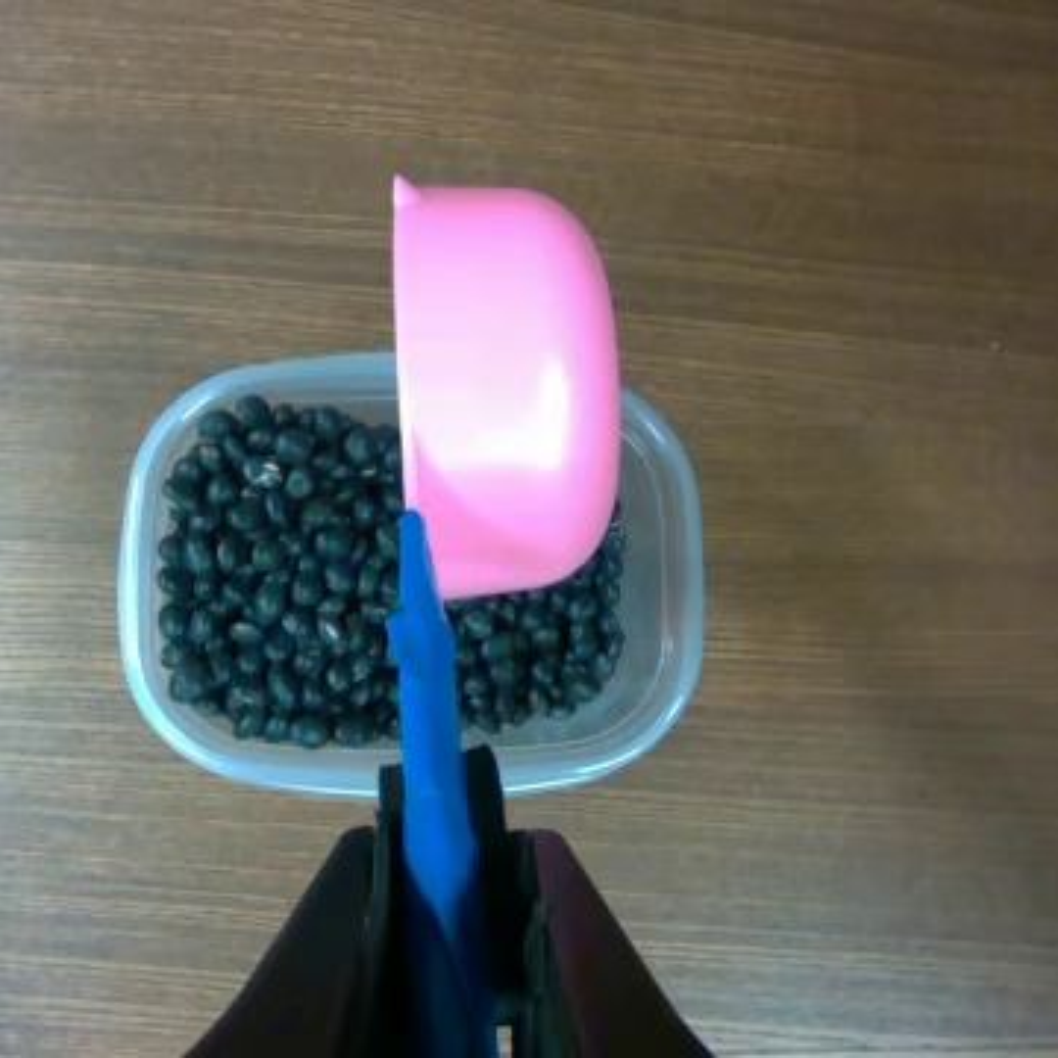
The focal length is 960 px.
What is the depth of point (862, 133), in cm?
37.0
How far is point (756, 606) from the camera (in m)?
0.343
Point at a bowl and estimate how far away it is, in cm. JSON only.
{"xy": [568, 750], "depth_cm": 26.0}
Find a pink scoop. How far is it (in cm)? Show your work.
Position in the image: (509, 395)
Edge pixels: (499, 190), (518, 589)
Span in pixels = √((518 - 499)² + (589 - 190)²) = 399 px
True span ≈ 6.2 cm
Depth = focal length × true span / span in pixels = 960 × 6.2 / 399 = 14.9 cm
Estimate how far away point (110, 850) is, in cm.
31.6
